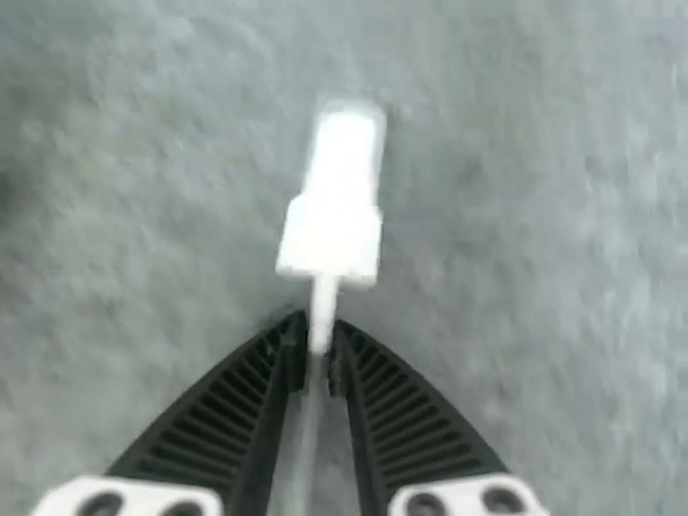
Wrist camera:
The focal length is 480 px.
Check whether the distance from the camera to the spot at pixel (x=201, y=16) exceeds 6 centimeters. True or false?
true

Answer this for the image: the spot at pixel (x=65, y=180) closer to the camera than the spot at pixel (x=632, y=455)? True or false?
true

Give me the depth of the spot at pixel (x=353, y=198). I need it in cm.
about 13.5 centimeters

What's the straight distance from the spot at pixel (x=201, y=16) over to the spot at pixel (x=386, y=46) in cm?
about 5.9 centimeters

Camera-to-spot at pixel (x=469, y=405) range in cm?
about 15.7 centimeters

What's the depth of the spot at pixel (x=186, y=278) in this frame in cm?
about 14.5 centimeters

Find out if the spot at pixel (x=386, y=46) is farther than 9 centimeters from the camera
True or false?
true

